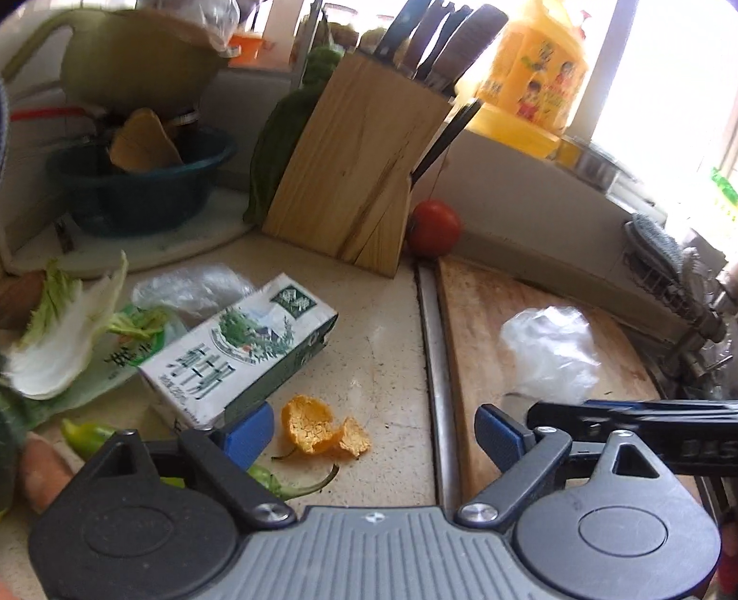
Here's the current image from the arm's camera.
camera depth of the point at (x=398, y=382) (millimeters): 272
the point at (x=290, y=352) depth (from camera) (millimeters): 220
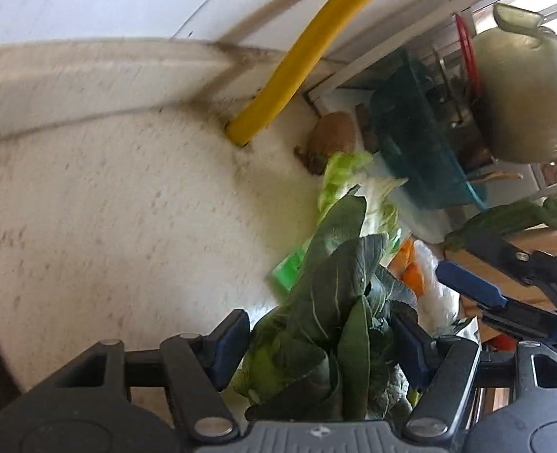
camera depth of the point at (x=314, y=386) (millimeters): 101
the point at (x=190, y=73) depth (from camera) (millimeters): 181
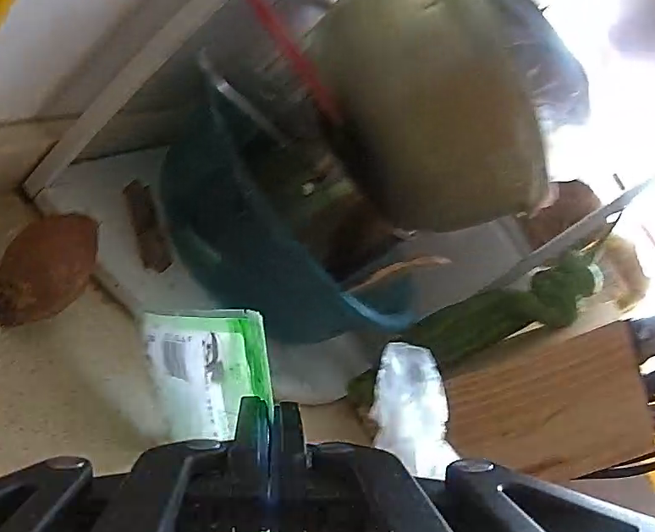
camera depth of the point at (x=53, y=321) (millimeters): 274
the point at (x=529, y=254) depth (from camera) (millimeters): 482
